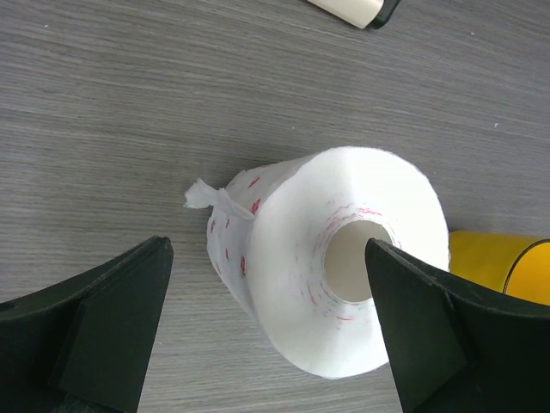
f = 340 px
**gripper has to go right for the yellow cup?**
Yes.

**My fingers vs the flower-printed paper towel roll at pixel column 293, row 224: how far apart, left to right?**
Right: 0.4 in.

**Along the line the hand is pointing, how far ahead of the fingertips does the flower-printed paper towel roll lie?**
Roughly 0.2 in.

**Given the gripper's current pointing direction, how far ahead of the fingertips is the yellow cup?**
Roughly 1.4 in.

